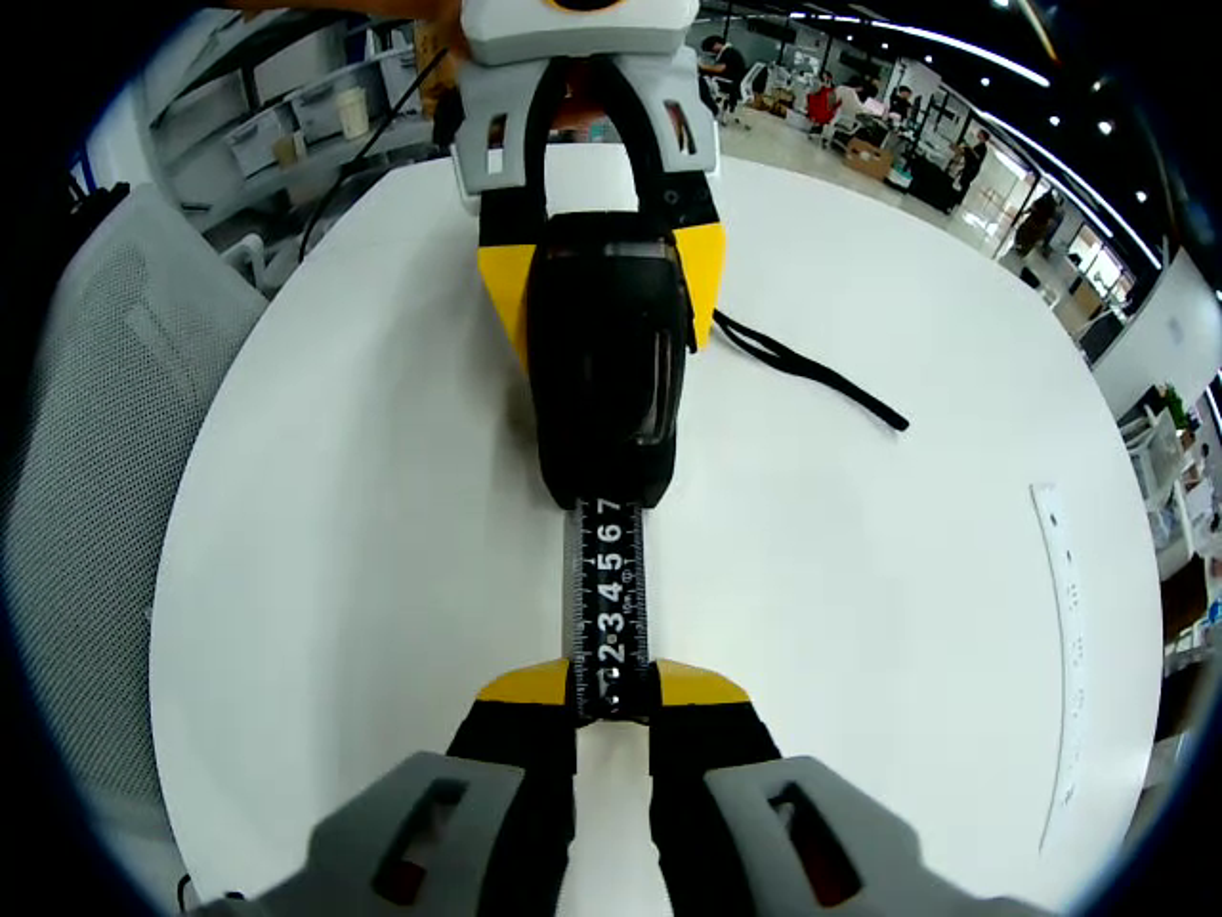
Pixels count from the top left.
Give me the width of the black tape measure, please. Answer in centimetres. A rough figure will do. approximately 2 centimeters
Need depth of the black tape measure from the camera. Answer in centimetres. A rough figure will do. approximately 13 centimeters
